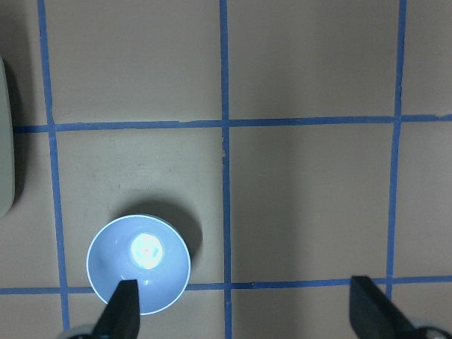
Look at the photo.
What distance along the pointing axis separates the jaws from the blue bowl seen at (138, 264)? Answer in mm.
approx. 325 mm
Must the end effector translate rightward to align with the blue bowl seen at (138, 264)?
no
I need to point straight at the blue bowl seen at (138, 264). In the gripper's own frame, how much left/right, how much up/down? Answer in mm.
122 mm to the left, then 127 mm down
